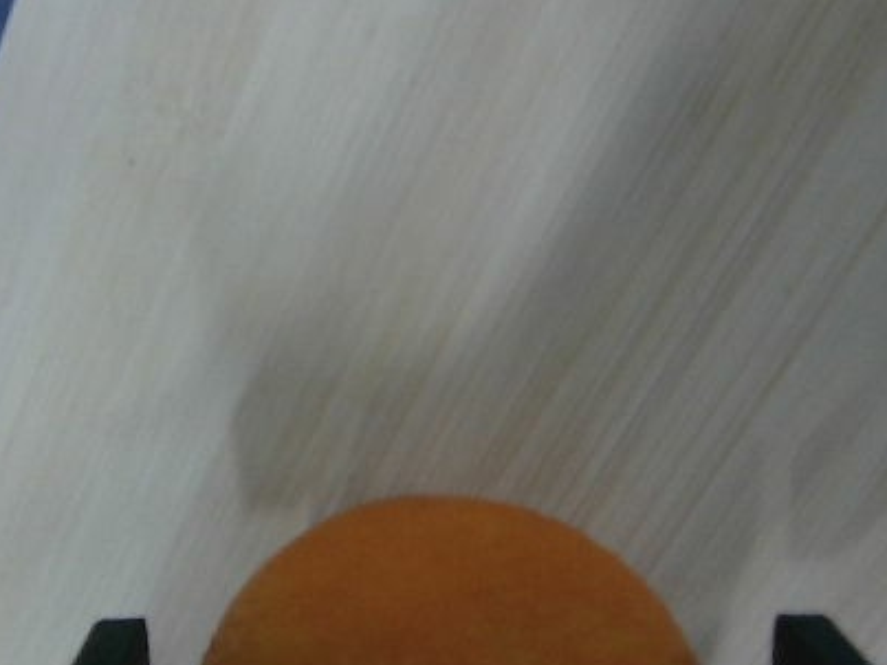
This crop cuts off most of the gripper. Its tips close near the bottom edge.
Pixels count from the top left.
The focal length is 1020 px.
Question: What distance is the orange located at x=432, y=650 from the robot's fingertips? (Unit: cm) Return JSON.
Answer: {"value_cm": 4.5}

